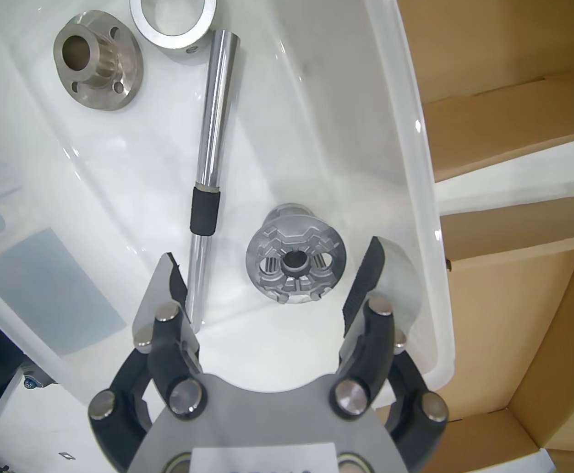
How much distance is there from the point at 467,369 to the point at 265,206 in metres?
0.308

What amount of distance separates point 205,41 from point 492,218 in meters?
0.241

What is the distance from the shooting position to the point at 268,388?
0.845 feet

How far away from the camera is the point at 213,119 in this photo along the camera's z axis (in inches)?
5.49

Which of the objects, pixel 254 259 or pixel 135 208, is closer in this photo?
pixel 254 259

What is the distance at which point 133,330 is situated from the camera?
0.077 meters

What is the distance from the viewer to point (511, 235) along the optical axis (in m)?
0.135

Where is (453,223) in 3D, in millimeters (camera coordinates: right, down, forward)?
(130, -9, 170)

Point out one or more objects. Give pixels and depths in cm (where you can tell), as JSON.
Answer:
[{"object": "chrome rod", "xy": [212, 145], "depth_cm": 14.6}, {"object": "flanged bushing", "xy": [98, 70], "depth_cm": 11.7}, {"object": "plain ring", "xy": [173, 17]}, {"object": "clear bin", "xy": [407, 132]}, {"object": "cast hub", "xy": [296, 269]}]

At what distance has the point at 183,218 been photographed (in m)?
0.172

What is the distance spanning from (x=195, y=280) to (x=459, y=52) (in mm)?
257

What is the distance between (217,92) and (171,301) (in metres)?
0.125

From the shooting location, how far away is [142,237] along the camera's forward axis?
0.576ft

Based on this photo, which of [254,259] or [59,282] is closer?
[254,259]

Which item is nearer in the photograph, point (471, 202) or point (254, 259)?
point (254, 259)

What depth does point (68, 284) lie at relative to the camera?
7.28 inches

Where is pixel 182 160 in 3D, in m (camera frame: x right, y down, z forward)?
(-0.076, -0.054, 0.154)

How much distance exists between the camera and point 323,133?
0.146 meters
